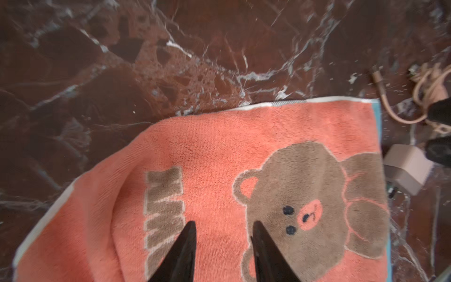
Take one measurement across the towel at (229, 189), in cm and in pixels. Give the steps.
Physical size ≈ 35.4 cm
Endpoints: (65, 189), (384, 189)
Size in the image = 384 - 65 = 319 px
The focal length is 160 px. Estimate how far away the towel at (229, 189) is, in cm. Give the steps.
Depth = focal length * physical size / size in the image = 160 * 35.4 / 319 = 17.8 cm
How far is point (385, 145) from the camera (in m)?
0.220
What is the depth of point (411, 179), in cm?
19.3
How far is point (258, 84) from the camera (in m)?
0.183
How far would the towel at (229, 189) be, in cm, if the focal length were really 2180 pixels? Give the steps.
Depth = focal length * physical size / size in the image = 2180 * 35.4 / 319 = 241.9 cm
